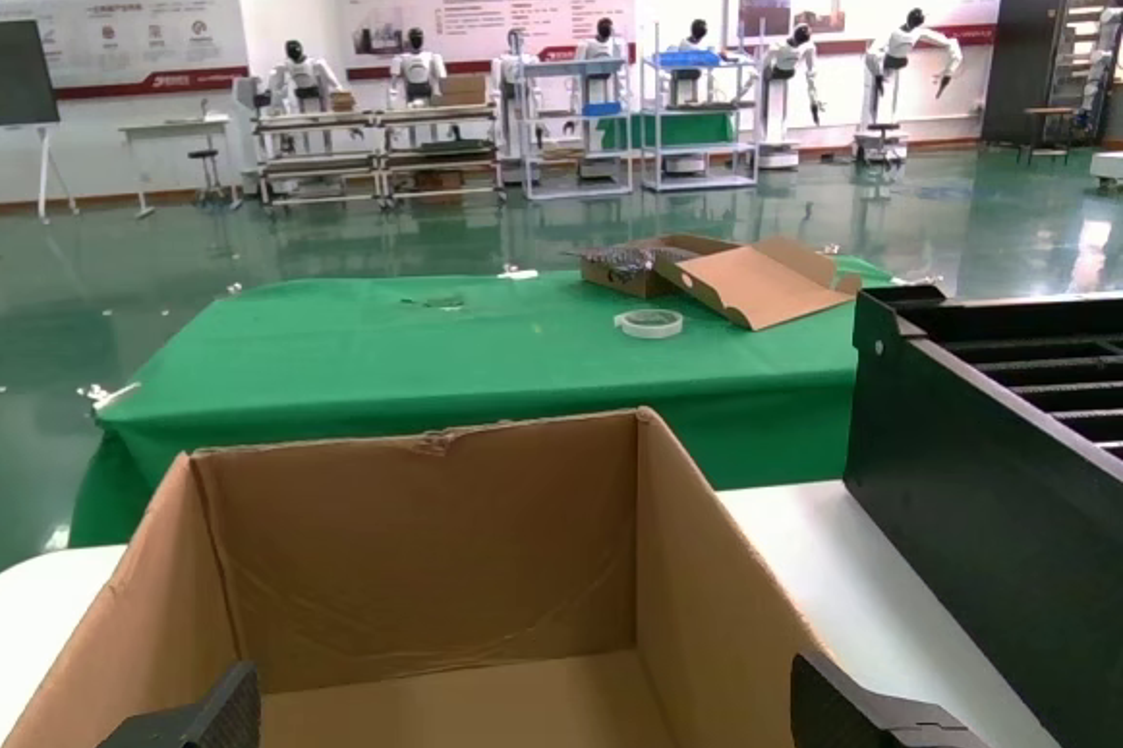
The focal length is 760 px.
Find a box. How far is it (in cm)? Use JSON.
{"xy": [528, 623], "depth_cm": 44.0}
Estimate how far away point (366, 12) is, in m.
6.833
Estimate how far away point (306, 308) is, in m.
1.255
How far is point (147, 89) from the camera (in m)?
6.630
